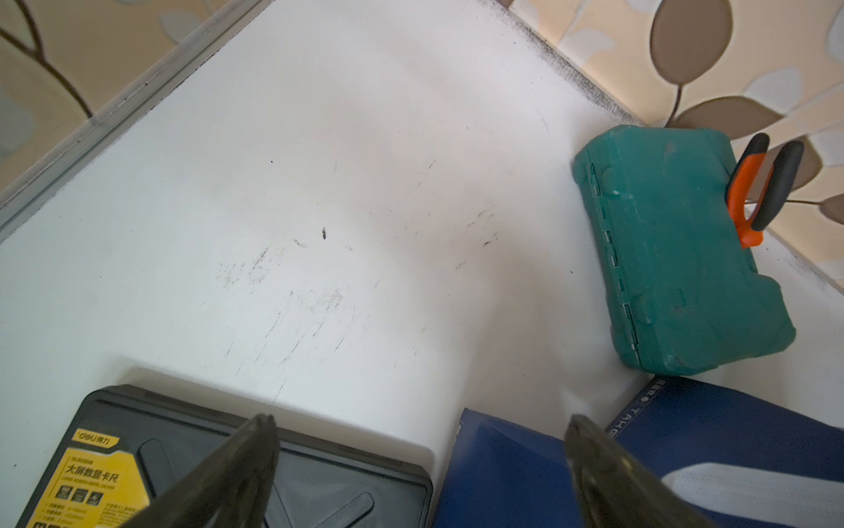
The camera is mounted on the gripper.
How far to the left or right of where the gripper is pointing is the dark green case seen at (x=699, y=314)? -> 10.6 in to the right
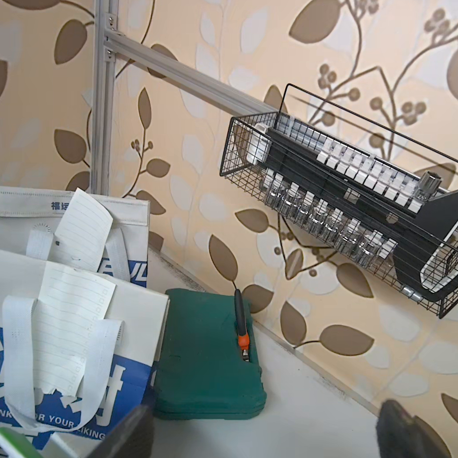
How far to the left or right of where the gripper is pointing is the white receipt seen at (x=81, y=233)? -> 9.8 in to the left
